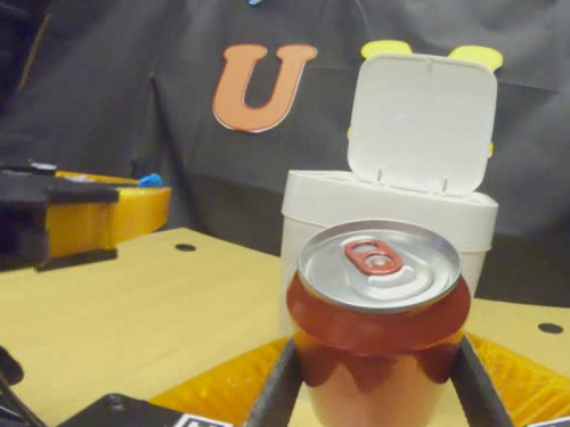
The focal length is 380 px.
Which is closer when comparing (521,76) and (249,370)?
(249,370)

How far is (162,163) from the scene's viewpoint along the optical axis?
111.9 centimetres

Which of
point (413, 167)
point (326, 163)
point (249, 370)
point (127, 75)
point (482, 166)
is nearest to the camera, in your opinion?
point (249, 370)

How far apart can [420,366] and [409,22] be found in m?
0.919

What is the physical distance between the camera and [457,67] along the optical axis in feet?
1.298

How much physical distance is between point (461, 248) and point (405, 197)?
6.9cm

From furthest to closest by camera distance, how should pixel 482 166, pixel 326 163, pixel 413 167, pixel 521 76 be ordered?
pixel 326 163 → pixel 521 76 → pixel 413 167 → pixel 482 166

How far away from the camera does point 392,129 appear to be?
453mm

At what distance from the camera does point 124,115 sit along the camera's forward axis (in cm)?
105.8

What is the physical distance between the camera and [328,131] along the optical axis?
2.866 ft

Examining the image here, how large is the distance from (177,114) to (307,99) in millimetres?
428

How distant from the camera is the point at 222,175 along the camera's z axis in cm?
102.2

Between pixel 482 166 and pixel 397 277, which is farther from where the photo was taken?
pixel 482 166

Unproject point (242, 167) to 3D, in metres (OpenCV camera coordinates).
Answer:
(-0.120, -0.138, 0.992)

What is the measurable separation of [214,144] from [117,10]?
666 mm

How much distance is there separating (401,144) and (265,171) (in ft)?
1.805

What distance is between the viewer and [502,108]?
663mm

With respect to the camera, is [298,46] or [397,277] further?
[298,46]

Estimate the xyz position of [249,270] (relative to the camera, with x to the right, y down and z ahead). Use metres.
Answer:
(-0.086, 0.148, 0.831)

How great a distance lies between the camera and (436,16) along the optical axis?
0.719m

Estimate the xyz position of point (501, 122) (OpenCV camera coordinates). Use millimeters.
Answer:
(464, -225, 668)

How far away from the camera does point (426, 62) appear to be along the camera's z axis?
413 millimetres

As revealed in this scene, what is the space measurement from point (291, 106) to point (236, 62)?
0.265m
